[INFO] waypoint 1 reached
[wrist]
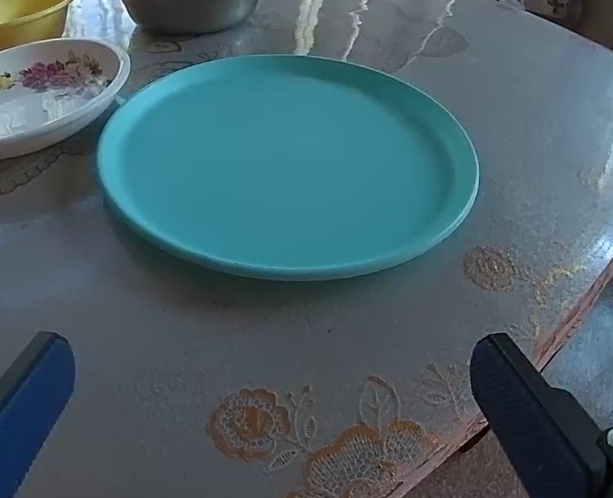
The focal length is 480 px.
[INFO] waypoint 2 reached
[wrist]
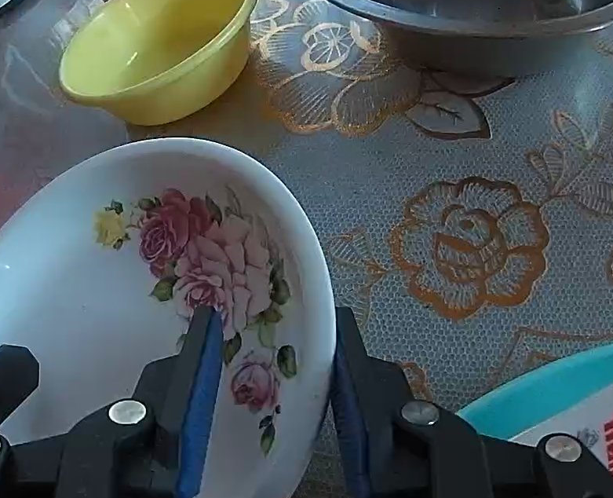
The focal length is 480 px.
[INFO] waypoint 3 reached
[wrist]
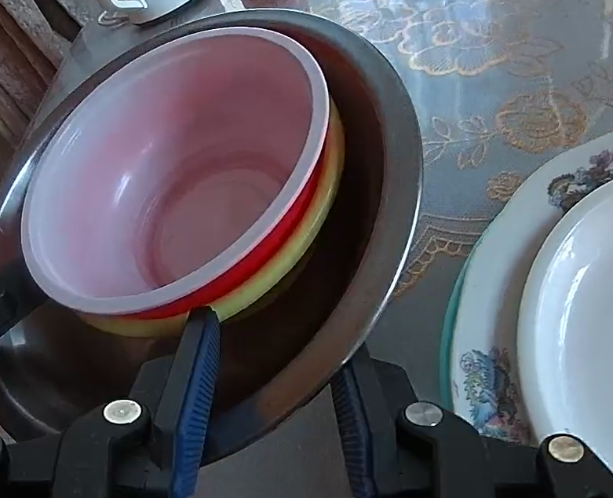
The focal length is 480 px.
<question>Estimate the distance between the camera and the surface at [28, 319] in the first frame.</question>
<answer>17.2 cm</answer>
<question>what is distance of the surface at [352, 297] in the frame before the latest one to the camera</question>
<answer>16.9 cm</answer>
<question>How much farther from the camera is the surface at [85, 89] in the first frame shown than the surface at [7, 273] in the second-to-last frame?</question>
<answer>12.9 cm</answer>
